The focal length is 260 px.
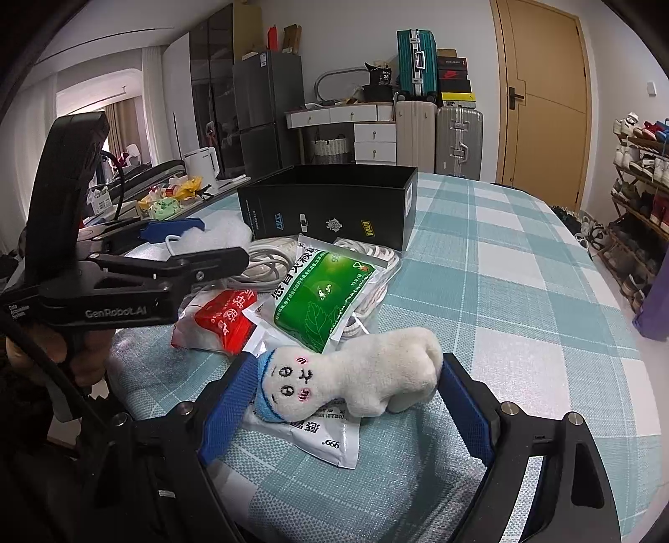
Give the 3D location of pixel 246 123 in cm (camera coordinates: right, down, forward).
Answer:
(-100.1, -164.7, 201.7)

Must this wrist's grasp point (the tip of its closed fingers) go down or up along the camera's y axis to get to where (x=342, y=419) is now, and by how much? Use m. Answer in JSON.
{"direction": "down", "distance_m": 0.025}

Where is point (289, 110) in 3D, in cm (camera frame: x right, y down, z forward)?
(-55.4, -170.6, 196.5)

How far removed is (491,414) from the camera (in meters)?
0.07

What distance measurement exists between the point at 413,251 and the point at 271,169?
240.6 cm

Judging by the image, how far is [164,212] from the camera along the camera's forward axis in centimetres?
76.4

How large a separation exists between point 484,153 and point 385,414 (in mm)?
2450

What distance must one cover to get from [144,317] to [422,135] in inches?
78.19

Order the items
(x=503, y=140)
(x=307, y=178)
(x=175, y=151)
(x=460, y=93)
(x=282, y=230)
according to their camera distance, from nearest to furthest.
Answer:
(x=282, y=230) → (x=307, y=178) → (x=460, y=93) → (x=503, y=140) → (x=175, y=151)

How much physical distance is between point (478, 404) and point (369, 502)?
0.214ft

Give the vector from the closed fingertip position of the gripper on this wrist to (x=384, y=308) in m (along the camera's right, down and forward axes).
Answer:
(0.026, -0.022, 0.060)

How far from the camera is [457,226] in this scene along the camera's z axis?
12.11 inches

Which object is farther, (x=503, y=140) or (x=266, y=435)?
(x=503, y=140)

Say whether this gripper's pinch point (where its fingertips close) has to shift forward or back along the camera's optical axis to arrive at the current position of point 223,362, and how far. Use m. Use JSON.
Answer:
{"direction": "forward", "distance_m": 0.022}

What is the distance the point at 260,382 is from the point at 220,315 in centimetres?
6.6

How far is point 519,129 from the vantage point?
152.4 centimetres

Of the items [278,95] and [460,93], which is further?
[278,95]

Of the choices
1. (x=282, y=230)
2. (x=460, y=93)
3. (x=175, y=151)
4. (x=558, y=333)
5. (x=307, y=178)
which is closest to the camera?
(x=558, y=333)

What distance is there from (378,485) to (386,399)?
0.04 meters

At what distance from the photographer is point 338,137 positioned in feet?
7.13

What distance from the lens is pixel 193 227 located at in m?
0.18

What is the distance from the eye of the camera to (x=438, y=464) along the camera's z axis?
0.314 ft

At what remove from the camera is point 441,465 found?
0.10m

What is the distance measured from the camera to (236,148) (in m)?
2.34

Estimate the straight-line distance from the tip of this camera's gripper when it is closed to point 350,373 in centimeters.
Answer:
2.4

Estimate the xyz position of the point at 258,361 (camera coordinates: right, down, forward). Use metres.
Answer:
(-0.043, 0.035, 0.116)

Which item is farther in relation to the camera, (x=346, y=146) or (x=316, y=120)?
(x=346, y=146)
